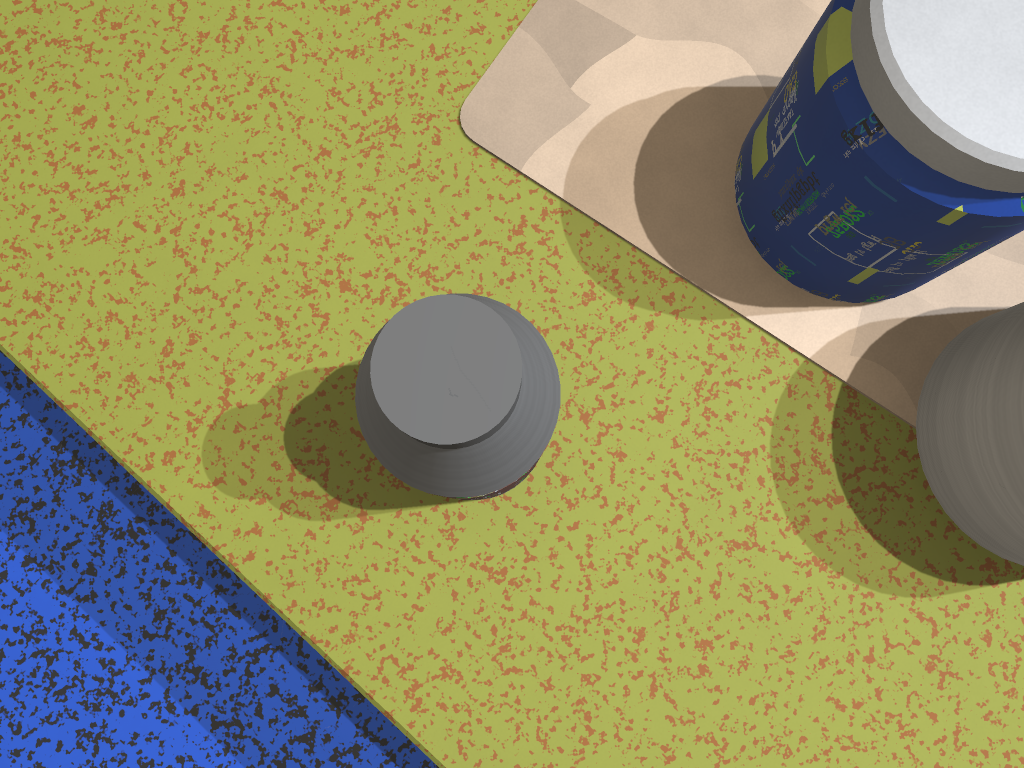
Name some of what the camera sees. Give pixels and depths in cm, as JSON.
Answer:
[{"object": "bottle", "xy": [458, 396], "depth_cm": 16.8}]

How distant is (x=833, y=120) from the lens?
0.691 ft

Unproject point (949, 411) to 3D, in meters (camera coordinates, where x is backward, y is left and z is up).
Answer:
(-0.267, -0.136, -0.009)

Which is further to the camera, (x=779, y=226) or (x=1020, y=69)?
(x=779, y=226)

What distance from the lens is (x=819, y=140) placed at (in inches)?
8.70

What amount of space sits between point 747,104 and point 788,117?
7.2 centimetres

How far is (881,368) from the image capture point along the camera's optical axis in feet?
0.954

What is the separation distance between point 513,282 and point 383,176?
0.060 m

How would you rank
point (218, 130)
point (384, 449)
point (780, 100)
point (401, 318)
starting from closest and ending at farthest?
1. point (401, 318)
2. point (384, 449)
3. point (780, 100)
4. point (218, 130)

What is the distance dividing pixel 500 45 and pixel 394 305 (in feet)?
0.338

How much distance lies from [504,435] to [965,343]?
0.175 metres

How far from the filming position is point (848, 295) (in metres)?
0.280

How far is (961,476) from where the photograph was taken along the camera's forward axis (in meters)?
0.263

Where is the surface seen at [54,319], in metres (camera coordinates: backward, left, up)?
(-0.295, 0.158, 0.022)

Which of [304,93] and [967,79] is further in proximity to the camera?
[304,93]

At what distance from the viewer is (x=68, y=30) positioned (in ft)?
1.018

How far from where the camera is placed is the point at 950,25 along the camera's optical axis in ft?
0.617

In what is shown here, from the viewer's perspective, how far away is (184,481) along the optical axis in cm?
28.7
